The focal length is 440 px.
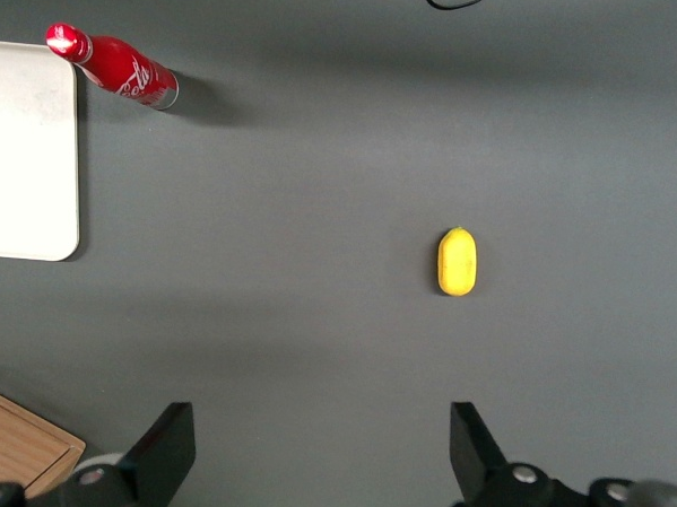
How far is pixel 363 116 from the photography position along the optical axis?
0.55 m

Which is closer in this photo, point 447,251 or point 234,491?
point 447,251

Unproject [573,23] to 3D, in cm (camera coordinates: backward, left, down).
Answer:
(-53.6, -29.1, -28.6)

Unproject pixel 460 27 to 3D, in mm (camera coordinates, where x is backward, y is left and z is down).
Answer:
(-536, -151, -279)

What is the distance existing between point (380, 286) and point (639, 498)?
49.8 centimetres

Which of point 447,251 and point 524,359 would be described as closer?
point 447,251

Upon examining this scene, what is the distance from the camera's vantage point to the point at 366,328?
59.1 centimetres

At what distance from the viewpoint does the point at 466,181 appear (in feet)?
1.85

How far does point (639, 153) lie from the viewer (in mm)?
558

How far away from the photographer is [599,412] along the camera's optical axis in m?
0.61

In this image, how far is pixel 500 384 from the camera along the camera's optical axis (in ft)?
1.98

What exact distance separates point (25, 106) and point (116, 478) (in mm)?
615

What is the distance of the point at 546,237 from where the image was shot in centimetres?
57.3

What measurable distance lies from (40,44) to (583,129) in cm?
68.8

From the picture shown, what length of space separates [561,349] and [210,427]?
1.651 ft

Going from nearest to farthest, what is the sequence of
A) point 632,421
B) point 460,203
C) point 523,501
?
point 523,501, point 460,203, point 632,421

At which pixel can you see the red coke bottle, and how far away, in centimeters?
(122,72), 43.2 centimeters

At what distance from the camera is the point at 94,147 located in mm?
557
